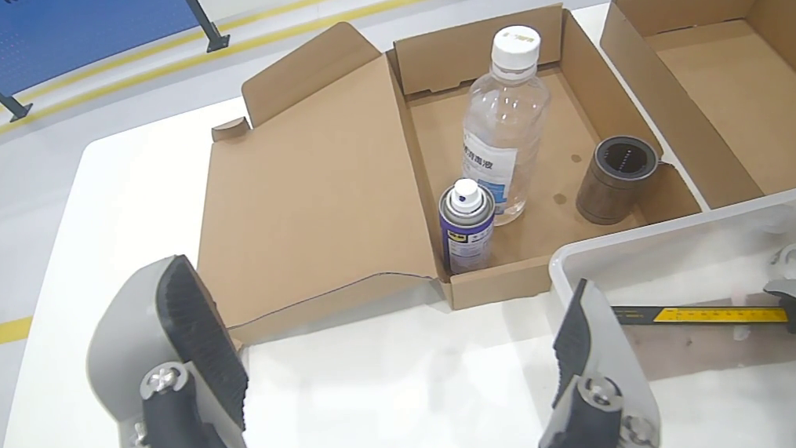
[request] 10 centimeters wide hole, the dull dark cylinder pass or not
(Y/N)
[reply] Y.
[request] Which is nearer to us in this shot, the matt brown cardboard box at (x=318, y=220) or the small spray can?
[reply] The small spray can.
